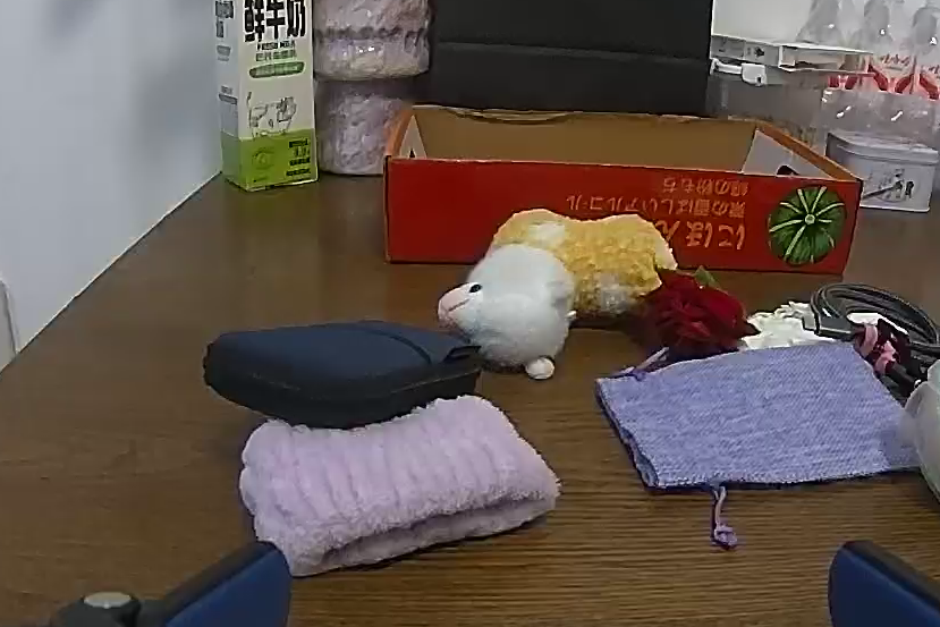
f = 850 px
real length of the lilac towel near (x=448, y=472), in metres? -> About 0.101 metres.
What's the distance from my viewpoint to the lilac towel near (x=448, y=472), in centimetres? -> 27.6 centimetres from the camera.
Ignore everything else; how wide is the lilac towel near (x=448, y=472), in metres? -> About 0.045 metres across.
